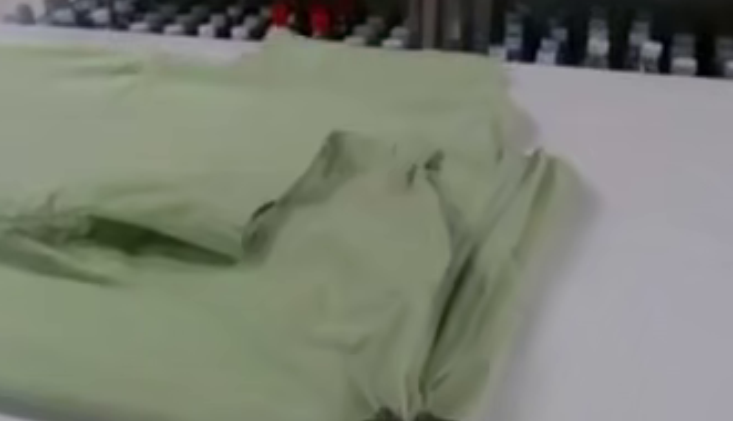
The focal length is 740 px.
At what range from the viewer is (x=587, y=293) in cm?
31.2

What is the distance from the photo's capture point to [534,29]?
54.10 inches

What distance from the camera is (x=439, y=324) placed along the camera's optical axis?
0.281 metres

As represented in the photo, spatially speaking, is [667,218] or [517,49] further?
[517,49]

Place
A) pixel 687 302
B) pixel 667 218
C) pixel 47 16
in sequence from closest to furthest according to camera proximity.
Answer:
pixel 687 302
pixel 667 218
pixel 47 16

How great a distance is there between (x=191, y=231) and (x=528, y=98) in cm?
26.0

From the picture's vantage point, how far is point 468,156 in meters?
0.398

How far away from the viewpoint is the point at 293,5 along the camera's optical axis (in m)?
1.404

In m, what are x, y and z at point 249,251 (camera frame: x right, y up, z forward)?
(-0.053, -0.019, 0.335)

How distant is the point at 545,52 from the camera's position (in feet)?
4.084

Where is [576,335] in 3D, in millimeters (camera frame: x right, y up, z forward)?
(85, -50, 289)

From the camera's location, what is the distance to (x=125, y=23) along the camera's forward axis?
147.4 cm

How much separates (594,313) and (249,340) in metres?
0.142

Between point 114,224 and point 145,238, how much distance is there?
1.5cm

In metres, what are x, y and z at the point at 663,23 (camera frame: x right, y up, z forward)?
(0.539, 0.336, 1.341)

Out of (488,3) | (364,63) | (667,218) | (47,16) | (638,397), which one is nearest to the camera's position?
(638,397)

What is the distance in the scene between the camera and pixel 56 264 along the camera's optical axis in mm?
332

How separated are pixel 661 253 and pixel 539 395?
0.379ft

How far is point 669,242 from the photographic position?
0.343 m

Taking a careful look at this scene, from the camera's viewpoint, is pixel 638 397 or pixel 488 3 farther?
pixel 488 3

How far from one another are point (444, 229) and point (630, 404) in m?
0.113

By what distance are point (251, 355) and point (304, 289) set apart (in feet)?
0.137

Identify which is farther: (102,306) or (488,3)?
(488,3)
